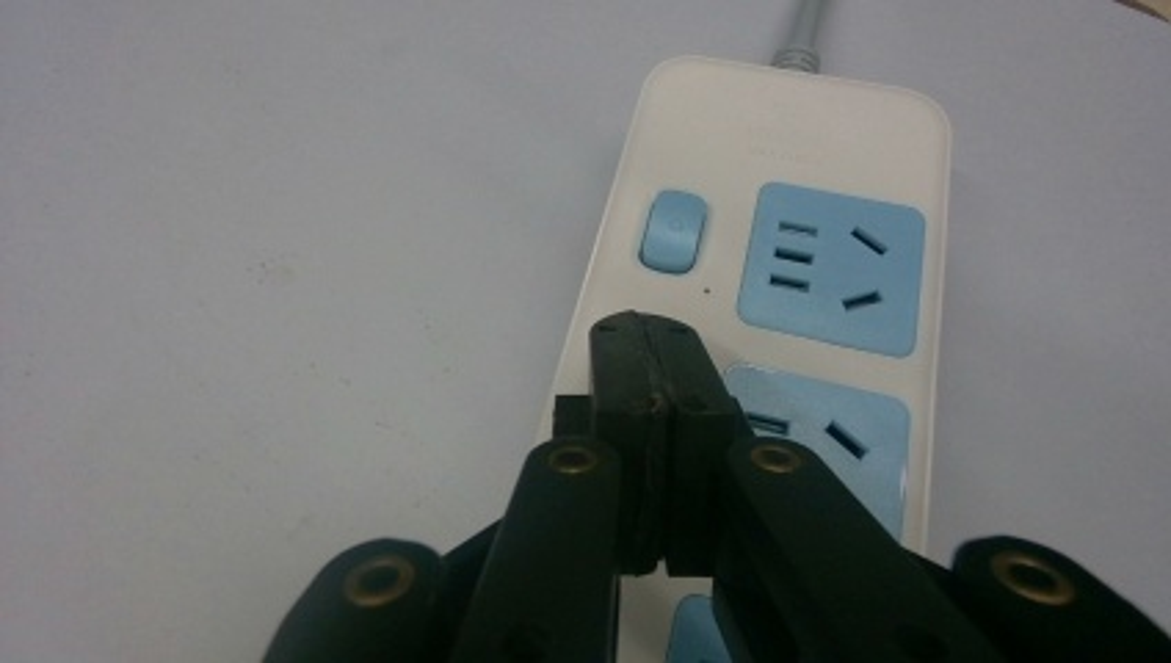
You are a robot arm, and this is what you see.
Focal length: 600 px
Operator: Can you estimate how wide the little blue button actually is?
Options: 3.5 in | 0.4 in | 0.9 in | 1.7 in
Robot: 0.4 in
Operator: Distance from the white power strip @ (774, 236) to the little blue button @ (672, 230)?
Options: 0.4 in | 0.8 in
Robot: 0.8 in
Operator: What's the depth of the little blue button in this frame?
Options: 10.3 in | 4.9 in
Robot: 4.9 in
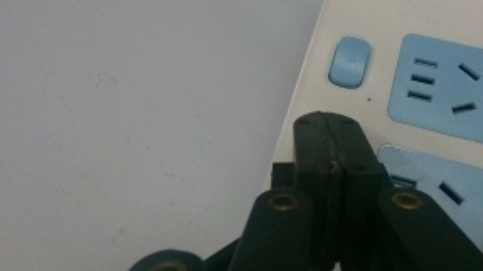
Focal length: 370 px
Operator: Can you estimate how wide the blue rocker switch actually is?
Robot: 0.4 in.
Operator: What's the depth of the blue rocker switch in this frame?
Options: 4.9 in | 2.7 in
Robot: 4.9 in
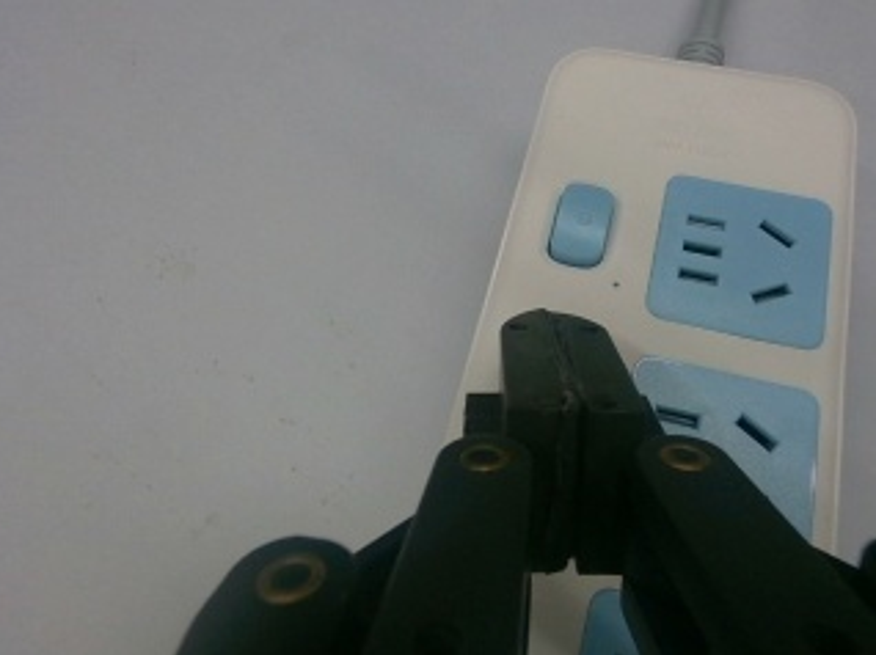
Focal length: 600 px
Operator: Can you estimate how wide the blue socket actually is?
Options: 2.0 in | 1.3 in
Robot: 1.3 in
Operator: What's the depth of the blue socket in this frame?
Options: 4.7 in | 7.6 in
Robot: 4.7 in
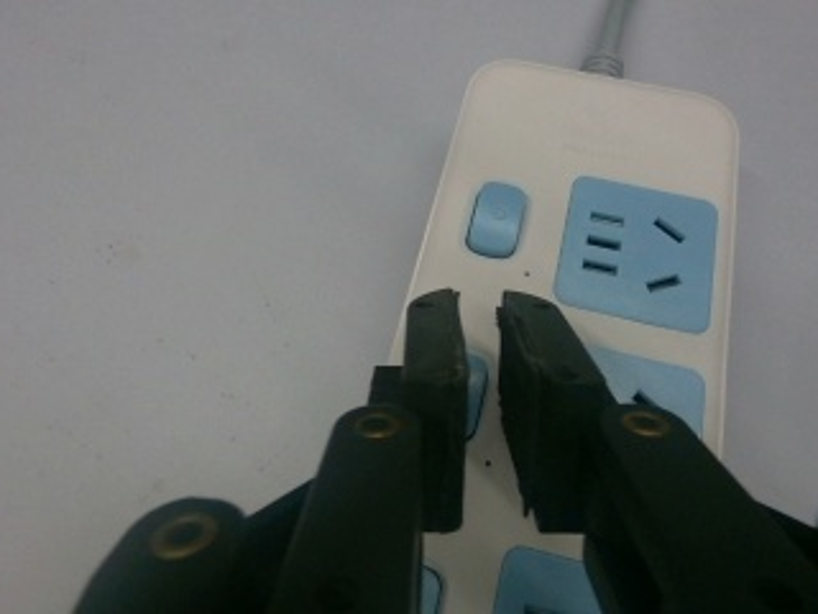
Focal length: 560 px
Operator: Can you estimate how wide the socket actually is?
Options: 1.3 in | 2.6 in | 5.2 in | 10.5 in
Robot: 1.3 in
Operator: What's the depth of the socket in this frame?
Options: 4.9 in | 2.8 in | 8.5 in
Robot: 4.9 in
